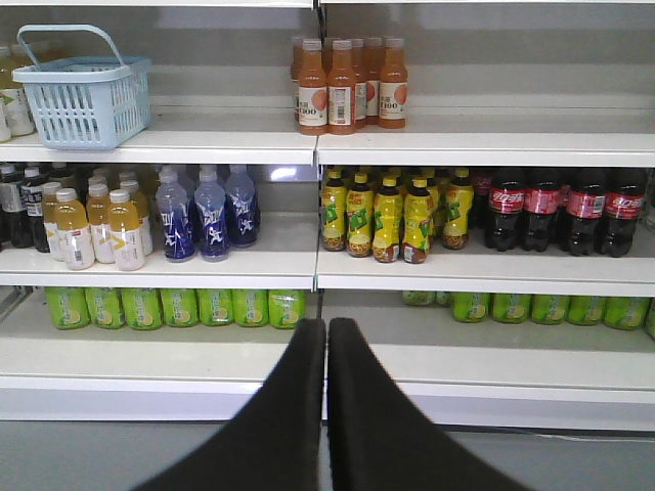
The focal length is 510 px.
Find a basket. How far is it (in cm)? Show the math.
Position in the image: (89, 104)
Edge pixels: (23, 86), (146, 88)
Apparent size = √((146 − 23)² + (88 − 86)²) = 123 px
True size ≈ 24.5 cm
Distance = focal length × true size ÷ apparent size = 510 × 24.5 ÷ 123 = 101.6 cm
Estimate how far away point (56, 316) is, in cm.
136.9
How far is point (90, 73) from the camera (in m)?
0.928
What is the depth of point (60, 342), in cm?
134.2
